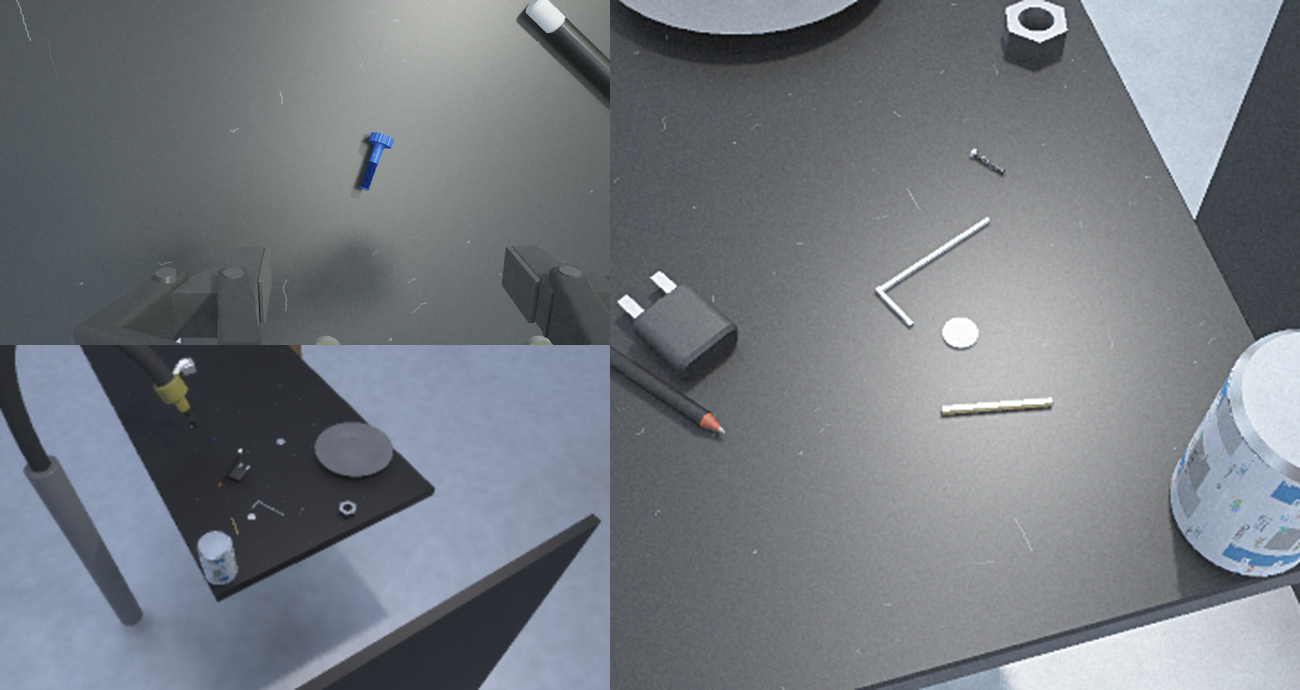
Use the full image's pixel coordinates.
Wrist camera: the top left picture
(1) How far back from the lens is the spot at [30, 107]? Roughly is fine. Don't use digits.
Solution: eighteen centimetres
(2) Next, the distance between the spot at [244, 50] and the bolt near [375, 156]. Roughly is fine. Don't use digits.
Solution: seven centimetres
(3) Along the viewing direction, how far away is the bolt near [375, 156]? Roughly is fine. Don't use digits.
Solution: twenty centimetres
